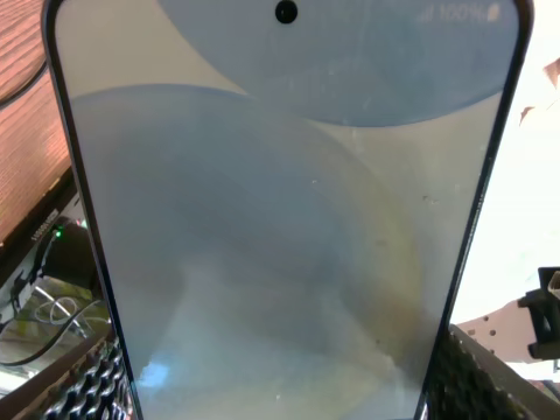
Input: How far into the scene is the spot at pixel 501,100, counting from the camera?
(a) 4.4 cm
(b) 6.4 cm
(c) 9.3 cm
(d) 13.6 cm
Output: (b) 6.4 cm
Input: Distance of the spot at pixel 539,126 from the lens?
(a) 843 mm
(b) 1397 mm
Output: (a) 843 mm
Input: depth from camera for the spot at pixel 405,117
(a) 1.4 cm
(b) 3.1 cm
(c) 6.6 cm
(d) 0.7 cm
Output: (c) 6.6 cm
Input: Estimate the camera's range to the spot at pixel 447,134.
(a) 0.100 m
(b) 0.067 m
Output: (b) 0.067 m
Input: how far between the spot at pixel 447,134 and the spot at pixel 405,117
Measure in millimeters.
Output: 8 mm
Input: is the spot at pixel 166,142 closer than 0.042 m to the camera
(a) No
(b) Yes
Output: (a) No
